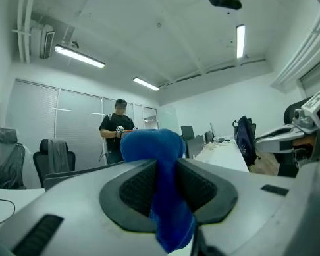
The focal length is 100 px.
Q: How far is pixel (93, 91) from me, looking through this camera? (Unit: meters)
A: approximately 2.3 m
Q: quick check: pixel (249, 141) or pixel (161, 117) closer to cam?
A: pixel (249, 141)
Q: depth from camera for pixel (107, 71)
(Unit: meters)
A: approximately 2.5 m
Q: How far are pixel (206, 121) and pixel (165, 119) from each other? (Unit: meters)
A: approximately 1.7 m
